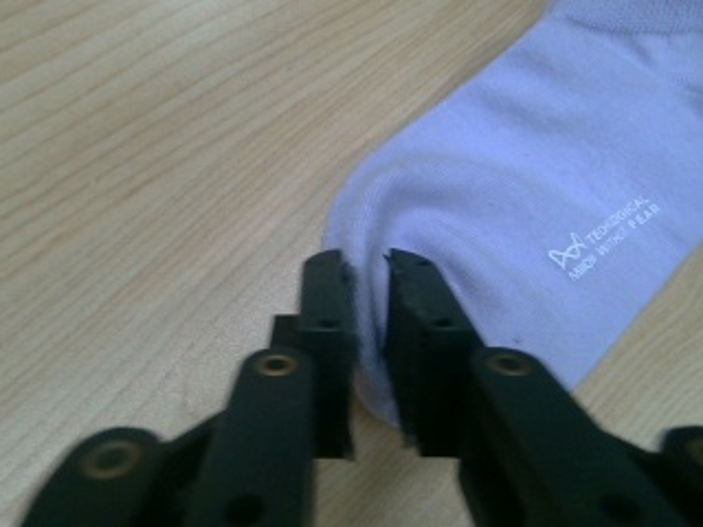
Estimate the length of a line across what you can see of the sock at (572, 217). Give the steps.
Physical size ≈ 8.1 cm
Opposite edges: (462, 85), (643, 303)
Apparent size = √((643 − 462)² + (303 − 85)²) = 283 px
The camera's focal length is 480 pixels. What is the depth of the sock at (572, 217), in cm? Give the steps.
Depth = focal length × physical size / apparent size = 480 × 8.1 / 283 = 13.7 cm
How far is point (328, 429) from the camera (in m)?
0.08
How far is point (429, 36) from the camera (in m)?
0.17
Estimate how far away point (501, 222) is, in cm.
12.2
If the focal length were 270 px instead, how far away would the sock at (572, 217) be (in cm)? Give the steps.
Depth = focal length × physical size / apparent size = 270 × 8.1 / 283 = 7.7 cm
